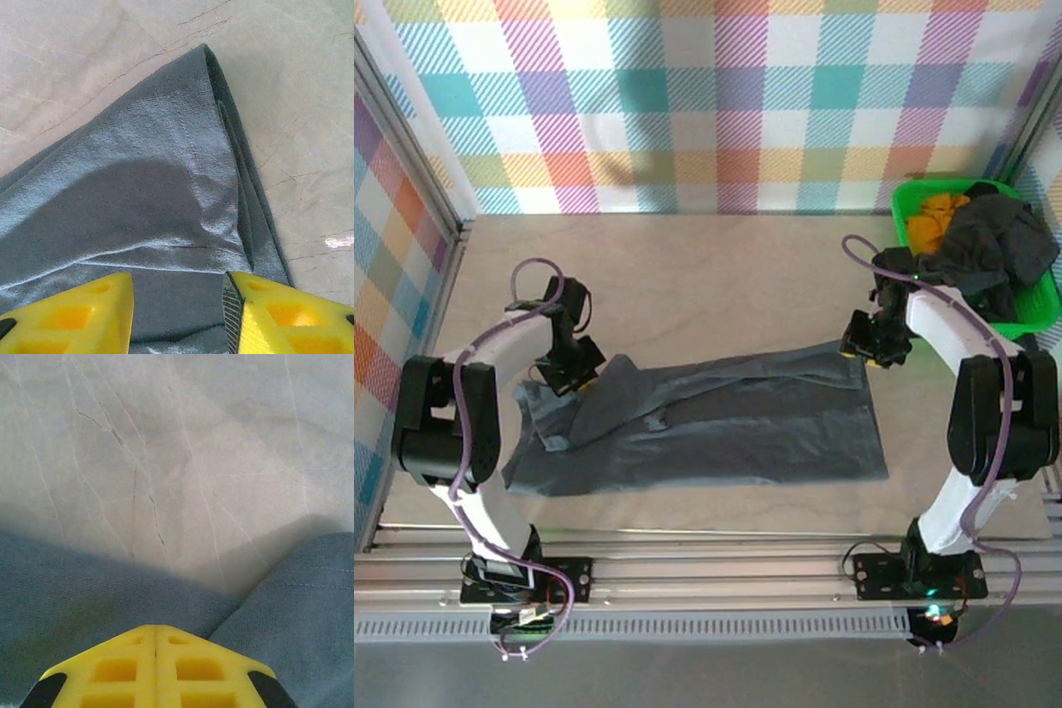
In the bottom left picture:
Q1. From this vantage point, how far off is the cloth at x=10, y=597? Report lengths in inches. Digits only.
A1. 3.5

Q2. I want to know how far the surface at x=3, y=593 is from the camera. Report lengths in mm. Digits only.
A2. 89

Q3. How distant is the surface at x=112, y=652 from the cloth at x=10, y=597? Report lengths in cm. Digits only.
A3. 4.3

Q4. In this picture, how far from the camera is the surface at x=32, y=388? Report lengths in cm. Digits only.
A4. 8.2

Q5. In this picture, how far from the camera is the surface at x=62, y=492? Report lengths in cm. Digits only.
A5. 9.4

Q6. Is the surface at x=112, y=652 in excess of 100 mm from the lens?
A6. Nope.

